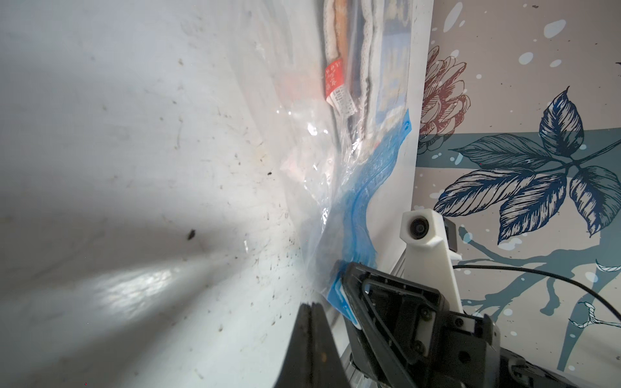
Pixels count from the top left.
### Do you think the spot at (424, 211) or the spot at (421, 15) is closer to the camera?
Checking the spot at (424, 211) against the spot at (421, 15), the one with less depth is the spot at (424, 211).

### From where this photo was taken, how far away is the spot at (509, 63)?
The spot at (509, 63) is at a depth of 50.1 cm.

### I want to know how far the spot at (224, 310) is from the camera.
The spot at (224, 310) is at a depth of 10.4 cm.

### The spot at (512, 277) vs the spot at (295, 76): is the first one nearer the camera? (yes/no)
no

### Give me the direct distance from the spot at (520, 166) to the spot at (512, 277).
The spot at (520, 166) and the spot at (512, 277) sit about 24.9 cm from each other.

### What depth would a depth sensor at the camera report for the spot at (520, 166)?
The range from the camera to the spot at (520, 166) is 49.8 cm.

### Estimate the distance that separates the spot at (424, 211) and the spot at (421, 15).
The estimated distance from the spot at (421, 15) to the spot at (424, 211) is 43.0 cm.

